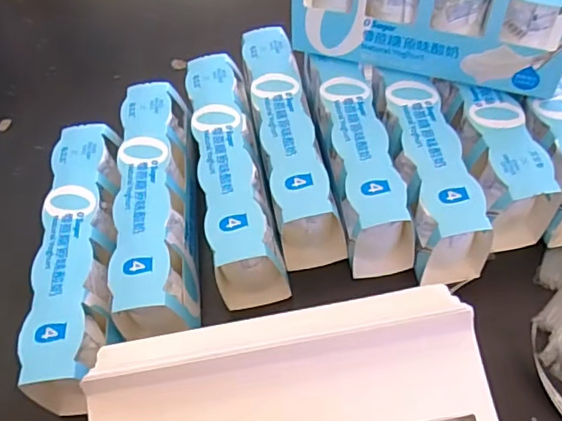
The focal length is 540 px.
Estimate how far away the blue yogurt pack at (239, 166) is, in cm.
57.9
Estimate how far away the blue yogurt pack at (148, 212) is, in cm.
55.9
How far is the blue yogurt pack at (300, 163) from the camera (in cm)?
59.8
